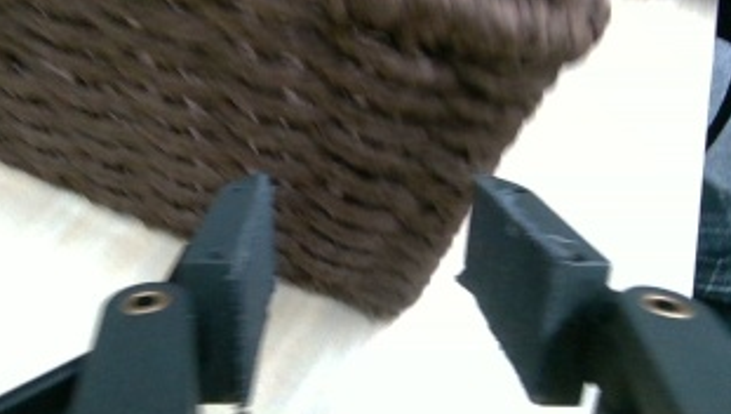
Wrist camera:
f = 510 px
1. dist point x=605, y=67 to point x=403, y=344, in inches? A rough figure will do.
~8 inches
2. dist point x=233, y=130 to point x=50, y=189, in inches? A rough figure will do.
~4 inches
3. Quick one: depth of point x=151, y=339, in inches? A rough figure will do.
Looks like 2 inches.
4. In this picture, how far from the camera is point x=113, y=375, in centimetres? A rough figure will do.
Somewhere near 5 centimetres.
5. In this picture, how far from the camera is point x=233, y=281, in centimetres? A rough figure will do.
7 centimetres or so.
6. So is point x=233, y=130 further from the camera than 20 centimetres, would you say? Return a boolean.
false
